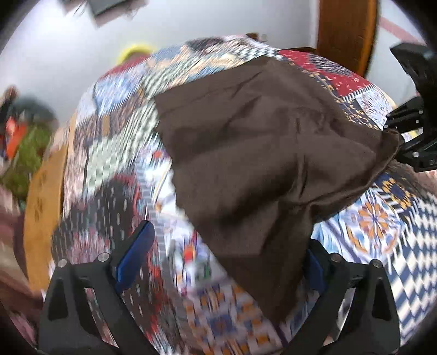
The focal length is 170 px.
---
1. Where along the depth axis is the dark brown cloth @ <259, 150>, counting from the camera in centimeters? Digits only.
12.9
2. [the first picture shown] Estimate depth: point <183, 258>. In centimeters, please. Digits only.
12.8
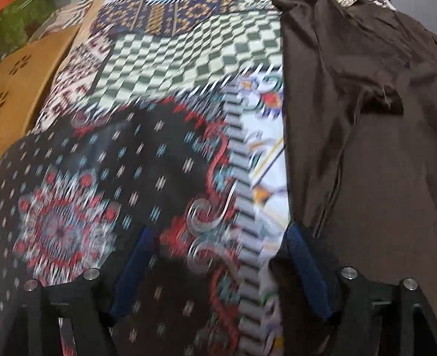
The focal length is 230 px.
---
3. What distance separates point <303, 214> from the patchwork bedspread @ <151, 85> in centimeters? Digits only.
20.4
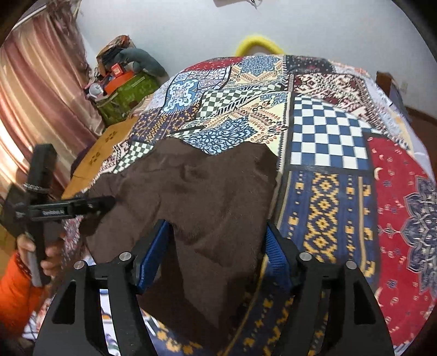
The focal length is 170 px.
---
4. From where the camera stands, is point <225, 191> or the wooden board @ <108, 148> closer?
point <225, 191>
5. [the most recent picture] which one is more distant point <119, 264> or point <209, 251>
point <209, 251>
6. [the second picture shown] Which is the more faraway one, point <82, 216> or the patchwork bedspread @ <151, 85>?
patchwork bedspread @ <151, 85>
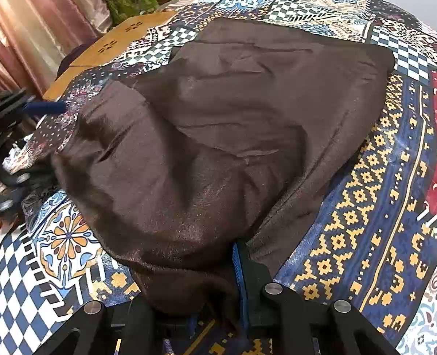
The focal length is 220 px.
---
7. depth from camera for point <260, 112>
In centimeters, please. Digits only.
16.2
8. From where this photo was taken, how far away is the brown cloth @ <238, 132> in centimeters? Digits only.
15.6
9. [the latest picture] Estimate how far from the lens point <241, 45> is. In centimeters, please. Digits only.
21.8
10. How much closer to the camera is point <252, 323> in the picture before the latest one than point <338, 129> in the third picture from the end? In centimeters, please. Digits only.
4.6
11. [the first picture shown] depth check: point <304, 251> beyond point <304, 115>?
No.
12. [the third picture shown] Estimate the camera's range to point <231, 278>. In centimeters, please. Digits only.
9.7
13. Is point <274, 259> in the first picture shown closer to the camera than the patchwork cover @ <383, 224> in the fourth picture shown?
Yes.
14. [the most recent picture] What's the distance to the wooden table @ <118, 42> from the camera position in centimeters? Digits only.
60.9
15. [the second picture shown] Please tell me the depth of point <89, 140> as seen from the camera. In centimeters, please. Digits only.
17.3
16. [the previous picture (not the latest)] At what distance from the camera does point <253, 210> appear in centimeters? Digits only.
11.9
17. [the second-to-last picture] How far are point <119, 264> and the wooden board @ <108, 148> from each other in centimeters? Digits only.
68.8
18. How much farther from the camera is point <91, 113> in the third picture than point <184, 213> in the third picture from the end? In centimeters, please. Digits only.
119.1
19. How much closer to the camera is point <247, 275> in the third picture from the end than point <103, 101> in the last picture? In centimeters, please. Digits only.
7.2
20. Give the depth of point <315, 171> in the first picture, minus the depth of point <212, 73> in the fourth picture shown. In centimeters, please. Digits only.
-8.9
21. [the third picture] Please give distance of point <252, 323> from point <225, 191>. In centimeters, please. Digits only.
10.7
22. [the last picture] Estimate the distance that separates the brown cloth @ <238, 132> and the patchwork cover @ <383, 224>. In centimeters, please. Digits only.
12.1
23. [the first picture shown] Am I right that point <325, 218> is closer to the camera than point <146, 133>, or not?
Yes.
